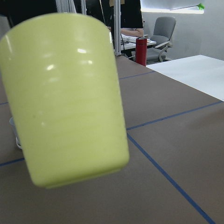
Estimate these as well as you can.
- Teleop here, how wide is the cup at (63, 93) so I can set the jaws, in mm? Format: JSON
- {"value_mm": 78}
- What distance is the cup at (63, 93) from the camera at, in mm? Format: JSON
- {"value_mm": 130}
